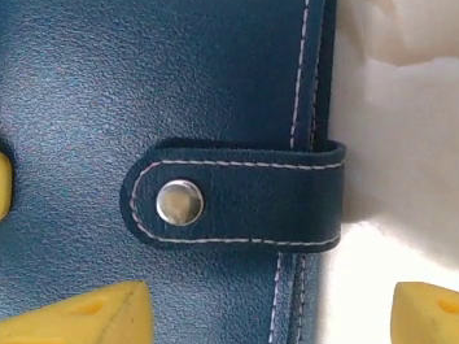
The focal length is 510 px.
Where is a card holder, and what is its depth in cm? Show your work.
Location: (140, 95)
Opposite edges: (13, 171), (343, 182)
Size in pixels = √((343 - 13)² + (182 - 171)²) = 330 px
Real size ≈ 7.3 cm
Distance = focal length · real size / size in pixels = 510 · 7.3 / 330 = 11.3 cm
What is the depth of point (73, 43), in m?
0.11
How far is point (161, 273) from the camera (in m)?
0.11
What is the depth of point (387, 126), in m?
0.11
